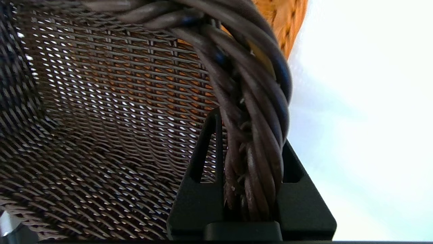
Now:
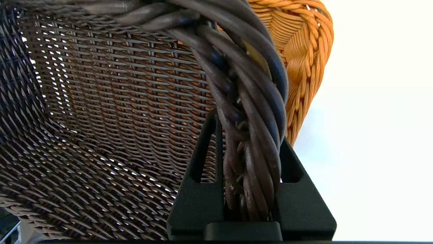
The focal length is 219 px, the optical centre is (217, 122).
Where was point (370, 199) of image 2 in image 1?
[348, 140]
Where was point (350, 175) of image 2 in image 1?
[331, 120]
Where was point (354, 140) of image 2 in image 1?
[334, 87]
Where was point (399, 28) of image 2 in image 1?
out of view
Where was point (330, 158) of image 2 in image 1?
[314, 106]
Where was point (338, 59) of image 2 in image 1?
[321, 12]
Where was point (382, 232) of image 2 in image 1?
[357, 169]
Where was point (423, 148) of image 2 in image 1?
[392, 90]
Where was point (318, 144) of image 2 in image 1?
[303, 94]
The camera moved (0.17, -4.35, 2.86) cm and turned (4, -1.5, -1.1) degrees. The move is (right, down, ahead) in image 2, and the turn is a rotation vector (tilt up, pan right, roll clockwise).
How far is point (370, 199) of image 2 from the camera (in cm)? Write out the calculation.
Match in image 1: (348, 140)
Lens distortion: small
Without the rotation = (348, 140) rotated by (-4, 1.5, 1.1) degrees = (357, 159)
Shift in y = 159 − 199 = -40 px
Pixels from centre = 159 − 122 = 37 px
Depth = (focal length × move down − pixels from centre × move ahead) ÷ shift = (219 × (-4.35) − 37 × 2.86) ÷ (-40) = (-952.65 − 105.82) ÷ (-40) = -1058.47 ÷ (-40) = 26.5 cm
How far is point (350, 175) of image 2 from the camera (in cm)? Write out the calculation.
Match in image 1: (331, 120)
Lens distortion: small
Without the rotation = (331, 120) rotated by (-4, 1.5, 1.1) degrees = (339, 138)
Shift in y = 138 − 175 = -37 px
Pixels from centre = 138 − 122 = 16 px
Depth = (focal length × move down − pixels from centre × move ahead) ÷ shift = (219 × (-4.35) − 16 × 2.86) ÷ (-37) = (-952.65 − 45.76) ÷ (-37) = -998.41 ÷ (-37) = 27.0 cm
